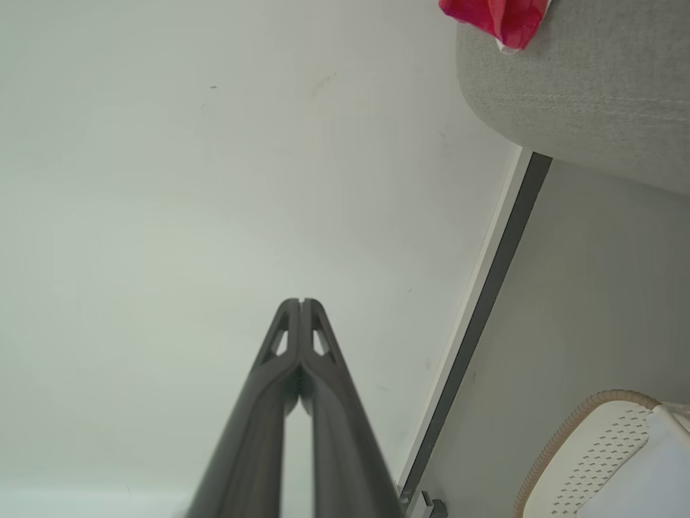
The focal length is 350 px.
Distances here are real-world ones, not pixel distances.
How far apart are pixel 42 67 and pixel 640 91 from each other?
0.678m

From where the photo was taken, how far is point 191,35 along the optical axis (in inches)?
19.70

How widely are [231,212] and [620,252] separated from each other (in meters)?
0.608

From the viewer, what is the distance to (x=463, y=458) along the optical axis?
849 mm

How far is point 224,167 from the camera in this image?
58.3 centimetres

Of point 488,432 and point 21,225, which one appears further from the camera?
point 488,432

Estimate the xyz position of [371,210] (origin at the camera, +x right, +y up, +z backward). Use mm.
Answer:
(45, 89, -664)

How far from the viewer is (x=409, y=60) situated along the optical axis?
574 mm

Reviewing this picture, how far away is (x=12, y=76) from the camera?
0.466 metres

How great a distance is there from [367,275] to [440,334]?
0.241m

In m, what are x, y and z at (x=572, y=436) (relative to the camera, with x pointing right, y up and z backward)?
(0.270, -0.211, -0.429)

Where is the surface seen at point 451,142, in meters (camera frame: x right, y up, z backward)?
(0.177, 0.199, -0.640)

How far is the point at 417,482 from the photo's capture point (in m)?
1.030

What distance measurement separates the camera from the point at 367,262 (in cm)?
70.8

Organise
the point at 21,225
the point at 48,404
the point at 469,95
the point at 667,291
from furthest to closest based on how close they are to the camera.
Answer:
the point at 48,404
the point at 21,225
the point at 667,291
the point at 469,95

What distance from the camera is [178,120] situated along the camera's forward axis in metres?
0.541

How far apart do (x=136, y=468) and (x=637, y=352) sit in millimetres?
1099

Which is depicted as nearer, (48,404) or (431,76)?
(431,76)

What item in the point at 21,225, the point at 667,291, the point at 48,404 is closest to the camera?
the point at 667,291

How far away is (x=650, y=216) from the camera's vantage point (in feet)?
1.665

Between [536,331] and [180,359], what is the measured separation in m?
0.718

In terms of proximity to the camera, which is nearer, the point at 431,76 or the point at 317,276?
the point at 431,76

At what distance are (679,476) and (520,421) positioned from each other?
32.2 centimetres
